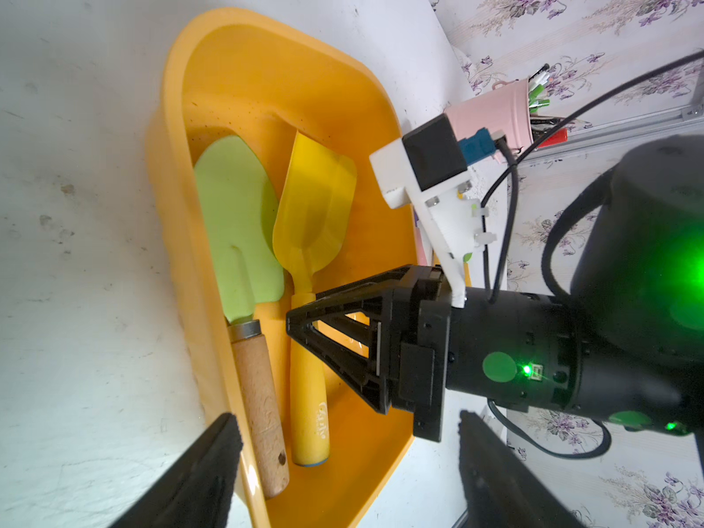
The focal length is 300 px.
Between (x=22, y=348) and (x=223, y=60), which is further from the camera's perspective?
(x=223, y=60)

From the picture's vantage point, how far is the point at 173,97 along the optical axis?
0.10 metres

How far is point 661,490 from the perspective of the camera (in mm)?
603

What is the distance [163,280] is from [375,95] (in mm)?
168

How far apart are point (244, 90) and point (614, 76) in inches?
30.27

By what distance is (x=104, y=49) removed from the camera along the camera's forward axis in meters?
0.14

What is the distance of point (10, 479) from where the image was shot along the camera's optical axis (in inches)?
4.53

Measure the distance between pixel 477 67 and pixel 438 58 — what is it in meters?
0.20

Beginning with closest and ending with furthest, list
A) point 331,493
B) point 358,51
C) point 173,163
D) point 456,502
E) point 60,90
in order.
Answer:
1. point 173,163
2. point 60,90
3. point 331,493
4. point 358,51
5. point 456,502

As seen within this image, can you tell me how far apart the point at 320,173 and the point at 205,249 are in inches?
4.85

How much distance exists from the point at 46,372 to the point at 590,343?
0.23 metres

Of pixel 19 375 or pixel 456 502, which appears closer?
pixel 19 375

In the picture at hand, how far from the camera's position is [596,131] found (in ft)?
2.38

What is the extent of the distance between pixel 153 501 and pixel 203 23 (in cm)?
14.0

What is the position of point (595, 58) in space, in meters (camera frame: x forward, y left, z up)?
(0.553, -0.466, 0.369)

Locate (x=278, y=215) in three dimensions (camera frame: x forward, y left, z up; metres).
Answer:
(0.195, 0.048, 0.030)

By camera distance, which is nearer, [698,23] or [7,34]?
[7,34]

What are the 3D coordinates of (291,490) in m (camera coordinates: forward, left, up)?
(0.179, 0.036, -0.127)

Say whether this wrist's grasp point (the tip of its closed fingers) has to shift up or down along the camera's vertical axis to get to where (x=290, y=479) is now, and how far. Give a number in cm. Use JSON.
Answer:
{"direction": "down", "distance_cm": 7.6}

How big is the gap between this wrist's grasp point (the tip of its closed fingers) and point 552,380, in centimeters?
9.8

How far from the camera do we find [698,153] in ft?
0.32

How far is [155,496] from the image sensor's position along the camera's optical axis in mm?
64

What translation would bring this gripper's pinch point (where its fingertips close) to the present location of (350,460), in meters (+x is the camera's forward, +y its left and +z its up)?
(0.107, 0.003, -0.076)

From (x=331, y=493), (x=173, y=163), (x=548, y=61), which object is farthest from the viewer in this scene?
(x=548, y=61)

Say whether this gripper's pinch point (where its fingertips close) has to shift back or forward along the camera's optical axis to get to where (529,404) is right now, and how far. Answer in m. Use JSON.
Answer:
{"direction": "forward", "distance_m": 0.047}

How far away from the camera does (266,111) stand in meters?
0.20

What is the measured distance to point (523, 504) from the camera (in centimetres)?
6.0
